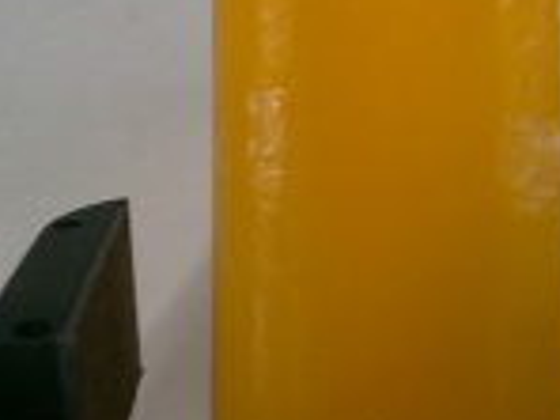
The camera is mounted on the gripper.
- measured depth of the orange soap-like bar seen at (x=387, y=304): 7 centimeters
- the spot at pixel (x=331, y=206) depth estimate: 7 centimeters
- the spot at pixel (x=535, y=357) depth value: 7 centimeters
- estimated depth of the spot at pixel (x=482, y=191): 7 centimeters
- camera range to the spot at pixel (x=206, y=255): 13 centimeters
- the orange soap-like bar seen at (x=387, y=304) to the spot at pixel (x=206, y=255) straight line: 6 centimeters
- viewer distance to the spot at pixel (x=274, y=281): 7 centimeters
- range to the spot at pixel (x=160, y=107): 14 centimeters
